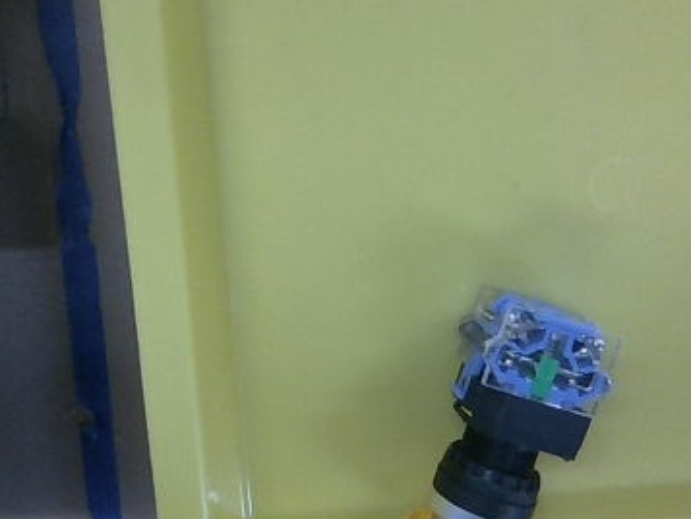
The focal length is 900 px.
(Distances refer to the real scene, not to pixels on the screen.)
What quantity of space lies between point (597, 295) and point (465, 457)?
0.063 m

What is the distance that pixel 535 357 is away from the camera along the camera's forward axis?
0.243 metres

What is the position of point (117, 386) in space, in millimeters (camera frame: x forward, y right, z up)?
(263, -68, -38)

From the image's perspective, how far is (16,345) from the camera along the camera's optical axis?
258 millimetres

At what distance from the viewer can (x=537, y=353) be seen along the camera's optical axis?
0.799 feet

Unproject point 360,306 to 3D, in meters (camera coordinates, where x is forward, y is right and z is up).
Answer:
(0.264, 0.004, -0.014)

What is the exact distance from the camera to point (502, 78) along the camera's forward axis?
25.4 cm

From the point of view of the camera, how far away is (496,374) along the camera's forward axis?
9.53 inches

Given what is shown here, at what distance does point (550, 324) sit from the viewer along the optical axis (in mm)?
244

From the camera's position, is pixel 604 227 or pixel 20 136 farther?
pixel 604 227

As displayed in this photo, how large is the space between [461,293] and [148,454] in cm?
10.6

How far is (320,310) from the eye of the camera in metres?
0.263

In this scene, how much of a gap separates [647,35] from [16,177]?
0.591 feet

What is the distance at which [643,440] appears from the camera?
0.282 meters

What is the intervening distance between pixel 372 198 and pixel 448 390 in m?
0.063

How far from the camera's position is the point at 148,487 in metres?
0.271

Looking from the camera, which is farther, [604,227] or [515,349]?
[604,227]

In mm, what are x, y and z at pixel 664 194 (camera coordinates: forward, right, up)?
(266, 92, 19)

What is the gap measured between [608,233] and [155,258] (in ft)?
0.429

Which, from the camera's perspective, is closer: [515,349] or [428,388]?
[515,349]

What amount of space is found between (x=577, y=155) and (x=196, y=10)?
4.49 inches
